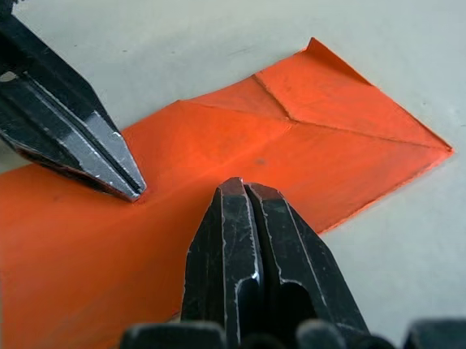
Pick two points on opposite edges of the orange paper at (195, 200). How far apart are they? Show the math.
Physical span ≈ 14.8 cm
Edge pixels: (0, 285), (403, 110)
Span in pixels = √((403 − 0)² + (285 − 110)²) = 439 px
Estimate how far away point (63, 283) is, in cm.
9.2
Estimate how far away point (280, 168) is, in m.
0.111
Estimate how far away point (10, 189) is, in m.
0.113
